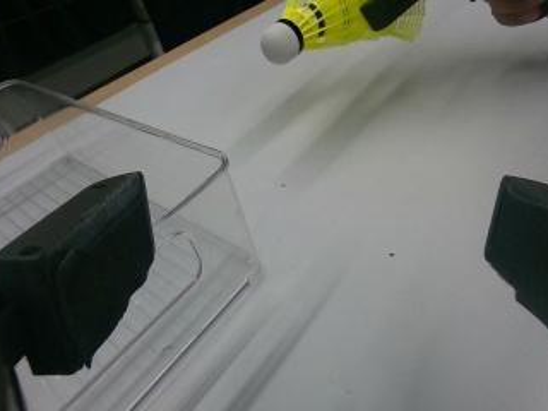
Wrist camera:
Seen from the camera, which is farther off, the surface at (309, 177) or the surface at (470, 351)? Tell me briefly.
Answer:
Farther: the surface at (309, 177)
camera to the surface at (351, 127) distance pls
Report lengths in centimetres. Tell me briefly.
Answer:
30.2 cm or so.
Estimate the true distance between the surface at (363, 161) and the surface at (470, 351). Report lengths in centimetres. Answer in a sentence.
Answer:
It comes to 14.7 cm.
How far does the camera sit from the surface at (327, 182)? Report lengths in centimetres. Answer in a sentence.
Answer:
Its depth is about 25.8 cm.
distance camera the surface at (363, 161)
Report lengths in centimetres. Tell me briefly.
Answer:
Depth: 26.7 cm.
